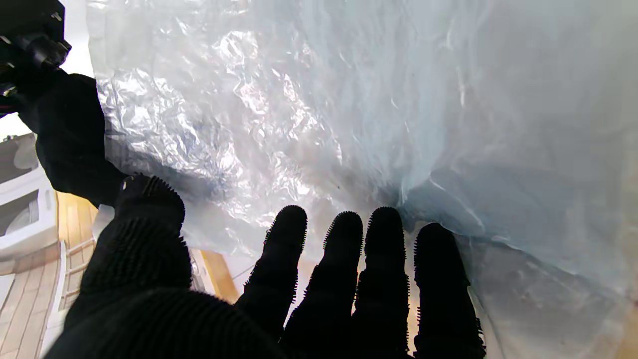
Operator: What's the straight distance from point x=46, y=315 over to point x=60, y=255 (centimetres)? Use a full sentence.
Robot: The segment joining point x=46, y=315 and point x=60, y=255 has a length of 16.4 centimetres.
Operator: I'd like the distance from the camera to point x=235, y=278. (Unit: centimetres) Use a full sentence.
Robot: Point x=235, y=278 appears at a camera distance of 56.8 centimetres.
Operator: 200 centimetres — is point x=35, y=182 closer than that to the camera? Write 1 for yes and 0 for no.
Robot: 1
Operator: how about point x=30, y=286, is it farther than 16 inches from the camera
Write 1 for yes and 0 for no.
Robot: 1
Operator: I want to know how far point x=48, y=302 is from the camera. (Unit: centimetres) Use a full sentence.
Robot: Point x=48, y=302 sits 53.6 centimetres from the camera.
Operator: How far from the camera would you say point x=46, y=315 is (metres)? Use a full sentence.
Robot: The z-distance from the camera to point x=46, y=315 is 0.512 metres.
